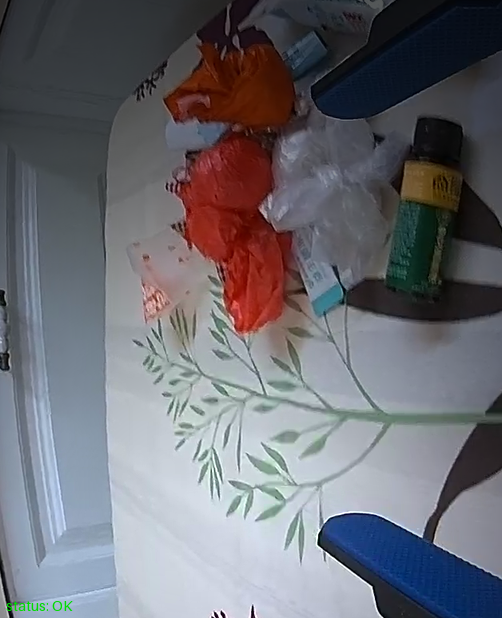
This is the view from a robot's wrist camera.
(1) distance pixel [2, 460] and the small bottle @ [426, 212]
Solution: Around 63.3 centimeters
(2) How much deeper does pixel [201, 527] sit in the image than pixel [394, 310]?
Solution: Around 12.9 centimeters
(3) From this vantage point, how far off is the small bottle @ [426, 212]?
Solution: Around 17.2 centimeters
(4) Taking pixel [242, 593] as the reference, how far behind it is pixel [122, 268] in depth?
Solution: Around 16.2 centimeters
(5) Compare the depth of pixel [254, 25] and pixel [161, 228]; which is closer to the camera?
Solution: Pixel [254, 25]
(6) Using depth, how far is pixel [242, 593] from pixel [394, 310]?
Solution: Around 22.2 centimeters
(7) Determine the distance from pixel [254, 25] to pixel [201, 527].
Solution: Around 35.5 centimeters
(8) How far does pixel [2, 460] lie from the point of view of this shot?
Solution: Around 59.1 centimeters
